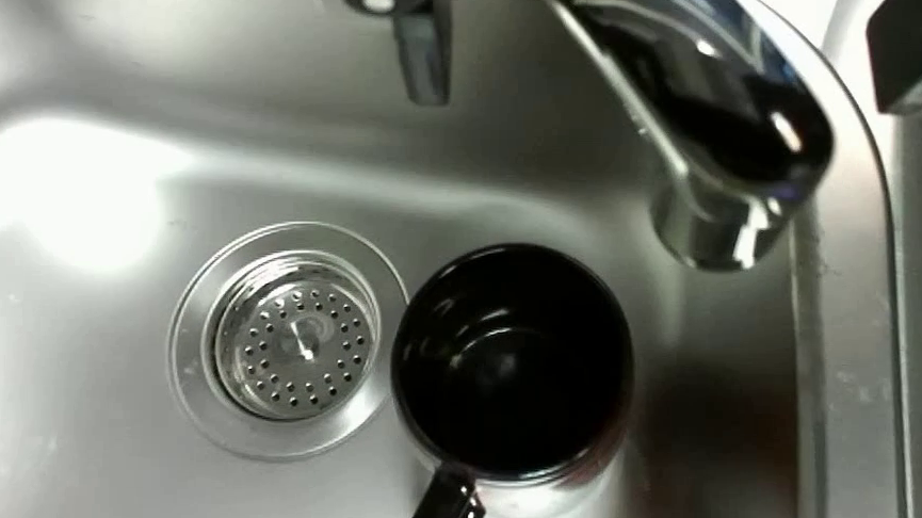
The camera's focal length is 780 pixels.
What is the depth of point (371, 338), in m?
0.369
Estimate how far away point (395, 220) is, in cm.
38.9
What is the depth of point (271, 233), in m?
0.386
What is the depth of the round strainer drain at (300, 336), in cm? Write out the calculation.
Actual size ~ 7.2 cm
Opposite edges: (216, 367), (366, 313)
Apparent size = sqrt((366 - 216)**2 + (367 - 313)**2) = 159 px
Distance = focal length * actual size / apparent size = 780 * 7.2 / 159 = 35.3 cm
